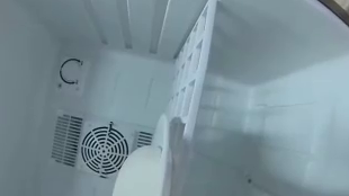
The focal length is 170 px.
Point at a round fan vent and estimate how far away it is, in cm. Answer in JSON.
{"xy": [104, 150], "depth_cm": 27.1}
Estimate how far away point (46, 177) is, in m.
0.277
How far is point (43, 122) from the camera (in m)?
0.274
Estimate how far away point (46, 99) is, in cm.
27.2
